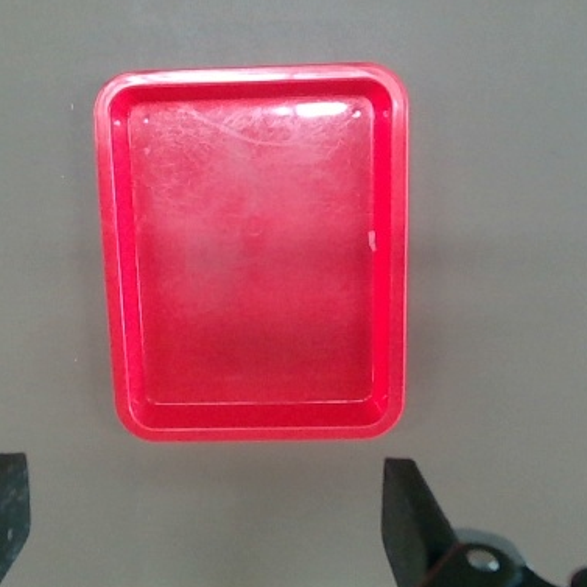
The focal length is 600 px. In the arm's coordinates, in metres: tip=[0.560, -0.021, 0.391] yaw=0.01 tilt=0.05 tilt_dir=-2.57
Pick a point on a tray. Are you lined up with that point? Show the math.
Tray: at (257, 251)
Spot straight below the gripper: (255, 253)
Offset right in the image ≈ 0.002 m
Offset up in the image ≈ 0.002 m
Image right, in the arm's axes = (cos(yaw), sin(yaw)) = (cos(0.01), sin(0.01)) = (1.000, 0.010)
Image up, in the arm's axes = (-sin(yaw), cos(yaw)) = (-0.010, 1.000)
Move = offset right · image right + offset up · image up = 0.002 · (1.000, 0.010) + 0.002 · (-0.010, 1.000) = (0.002, 0.002) m
Target = tip + move = (0.560, -0.021) + (0.002, 0.002) = (0.562, -0.019) m
Length of the move = √(0.002² + 0.002²) = 0.003 m
Lined up (within 0.02 m)? 0.003 < 0.02, so yes
